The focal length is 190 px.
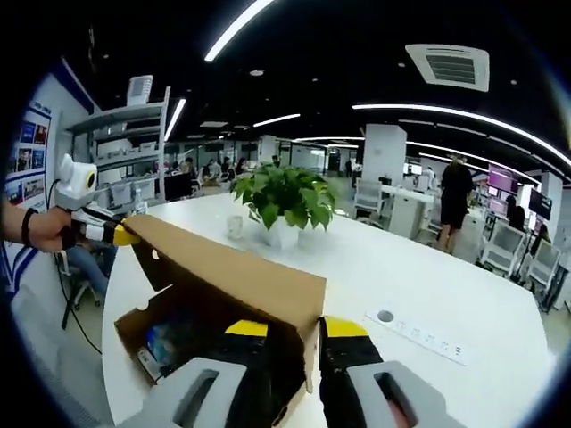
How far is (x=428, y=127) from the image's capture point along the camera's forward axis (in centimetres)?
383.7

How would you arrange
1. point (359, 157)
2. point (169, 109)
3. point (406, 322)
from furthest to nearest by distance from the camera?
point (359, 157) > point (169, 109) > point (406, 322)

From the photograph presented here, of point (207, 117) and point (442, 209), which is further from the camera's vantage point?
point (207, 117)

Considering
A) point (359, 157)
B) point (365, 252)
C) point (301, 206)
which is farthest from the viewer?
point (359, 157)

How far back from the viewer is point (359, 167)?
5.267 m

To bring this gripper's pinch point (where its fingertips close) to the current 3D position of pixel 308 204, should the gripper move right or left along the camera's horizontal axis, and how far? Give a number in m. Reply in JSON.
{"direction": "right", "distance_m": 0.030}

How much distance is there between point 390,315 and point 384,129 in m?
5.748

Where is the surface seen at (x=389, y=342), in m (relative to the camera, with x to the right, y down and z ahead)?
(0.193, 0.230, 0.297)

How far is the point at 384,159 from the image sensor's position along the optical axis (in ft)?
15.744

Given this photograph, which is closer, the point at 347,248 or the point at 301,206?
the point at 301,206

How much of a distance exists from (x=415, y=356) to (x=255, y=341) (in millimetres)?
369

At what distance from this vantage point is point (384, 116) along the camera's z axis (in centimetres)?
406.4

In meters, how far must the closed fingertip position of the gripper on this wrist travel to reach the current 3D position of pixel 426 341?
0.363

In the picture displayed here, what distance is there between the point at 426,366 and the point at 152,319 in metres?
0.528

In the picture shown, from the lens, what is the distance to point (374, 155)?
4.941 metres

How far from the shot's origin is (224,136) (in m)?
5.586

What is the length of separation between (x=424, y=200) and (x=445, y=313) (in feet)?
9.099

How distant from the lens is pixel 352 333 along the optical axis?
0.265ft

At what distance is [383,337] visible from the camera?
31.3cm

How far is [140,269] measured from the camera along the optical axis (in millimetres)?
458

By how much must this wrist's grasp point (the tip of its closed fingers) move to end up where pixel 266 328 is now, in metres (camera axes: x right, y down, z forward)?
(-0.025, -0.005, -0.042)

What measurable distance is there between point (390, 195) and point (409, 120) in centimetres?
276.3

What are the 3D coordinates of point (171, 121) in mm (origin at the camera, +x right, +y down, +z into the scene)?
(-3394, -2995, 3785)

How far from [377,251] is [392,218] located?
245.1cm

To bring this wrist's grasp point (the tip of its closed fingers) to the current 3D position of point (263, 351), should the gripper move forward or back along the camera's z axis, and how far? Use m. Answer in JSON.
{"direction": "back", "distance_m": 0.062}

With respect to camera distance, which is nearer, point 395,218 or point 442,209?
point 442,209

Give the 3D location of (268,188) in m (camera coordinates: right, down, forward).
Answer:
(-0.076, -0.124, 0.558)
